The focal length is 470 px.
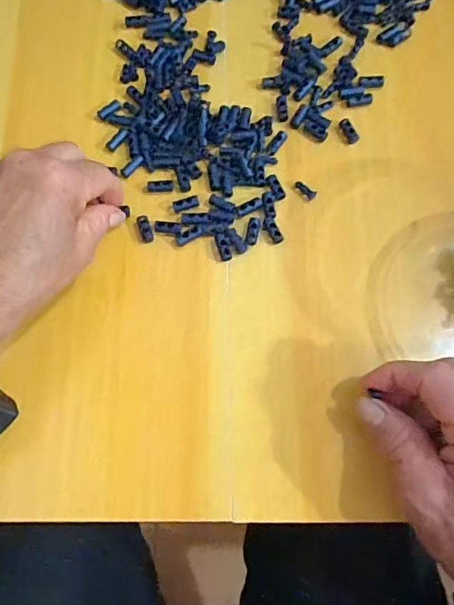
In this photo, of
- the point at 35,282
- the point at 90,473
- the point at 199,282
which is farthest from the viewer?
the point at 199,282

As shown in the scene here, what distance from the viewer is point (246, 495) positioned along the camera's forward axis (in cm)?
27.8

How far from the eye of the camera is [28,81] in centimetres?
36.7

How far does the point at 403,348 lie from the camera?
0.30 m

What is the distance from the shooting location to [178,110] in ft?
1.15

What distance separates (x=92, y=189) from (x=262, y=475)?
0.637ft

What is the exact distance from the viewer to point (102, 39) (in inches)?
14.73

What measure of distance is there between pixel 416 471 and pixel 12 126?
1.173 ft

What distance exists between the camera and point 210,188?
33.2 centimetres

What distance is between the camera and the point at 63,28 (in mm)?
381

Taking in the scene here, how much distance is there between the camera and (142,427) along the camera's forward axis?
28.9 cm

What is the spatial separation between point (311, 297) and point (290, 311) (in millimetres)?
17

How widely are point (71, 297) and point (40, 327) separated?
2.8 centimetres

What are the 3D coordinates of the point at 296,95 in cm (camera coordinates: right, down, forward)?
(5.2, -15.6, 35.5)

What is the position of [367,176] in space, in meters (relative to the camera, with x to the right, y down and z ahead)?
(0.100, -0.090, 0.339)

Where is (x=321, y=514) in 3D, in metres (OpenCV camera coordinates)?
(0.054, 0.122, 0.276)

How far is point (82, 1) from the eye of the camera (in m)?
0.39

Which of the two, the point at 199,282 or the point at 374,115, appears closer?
the point at 199,282

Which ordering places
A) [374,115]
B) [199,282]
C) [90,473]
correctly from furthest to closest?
[374,115], [199,282], [90,473]

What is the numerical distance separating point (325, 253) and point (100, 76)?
223 millimetres

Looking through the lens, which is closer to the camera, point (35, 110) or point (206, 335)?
point (206, 335)

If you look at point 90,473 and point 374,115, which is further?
point 374,115

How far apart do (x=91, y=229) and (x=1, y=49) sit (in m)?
0.21
